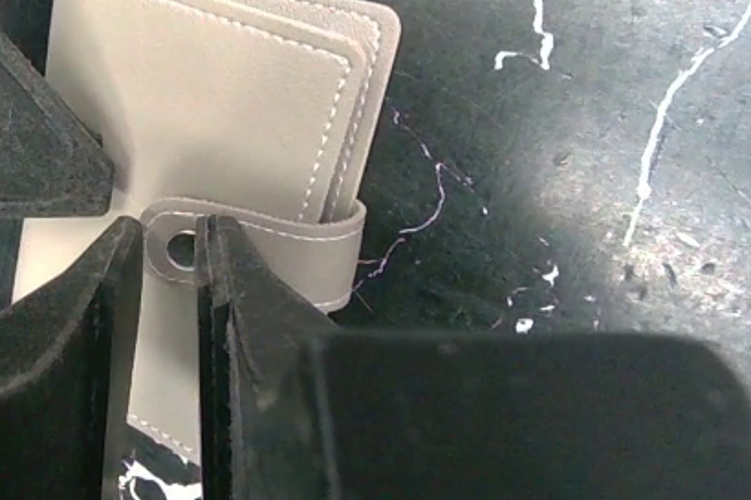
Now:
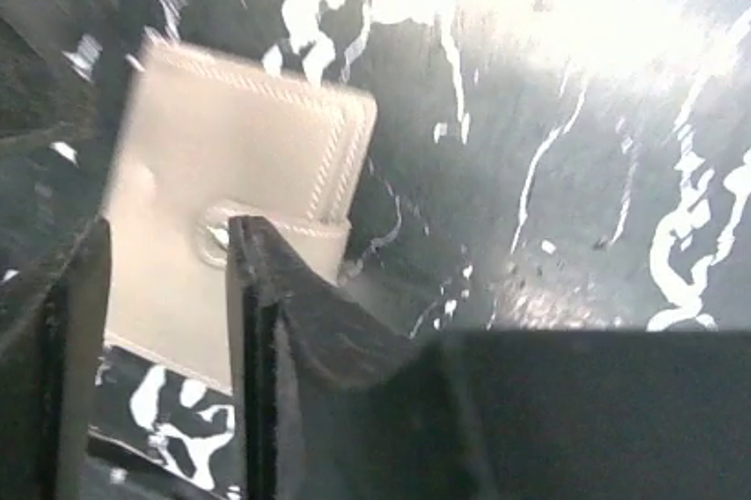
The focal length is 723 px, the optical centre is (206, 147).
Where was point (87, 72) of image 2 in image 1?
out of view
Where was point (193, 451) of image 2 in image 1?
out of view
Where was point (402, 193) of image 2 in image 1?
[444, 156]
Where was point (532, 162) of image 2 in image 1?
[661, 104]
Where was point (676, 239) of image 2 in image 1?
out of view
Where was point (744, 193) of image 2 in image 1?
out of view
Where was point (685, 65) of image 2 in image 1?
out of view
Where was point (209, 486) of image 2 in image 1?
out of view
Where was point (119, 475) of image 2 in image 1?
out of view
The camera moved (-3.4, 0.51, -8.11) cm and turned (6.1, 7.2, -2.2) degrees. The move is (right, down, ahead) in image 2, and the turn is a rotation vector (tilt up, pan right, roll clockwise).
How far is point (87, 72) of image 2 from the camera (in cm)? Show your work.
Same point in image 1: out of view, so can't triangulate
Depth by eye ≈ 26.5 cm
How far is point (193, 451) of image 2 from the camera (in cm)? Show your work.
Same point in image 1: out of view, so can't triangulate
Depth by eye ≈ 26.8 cm
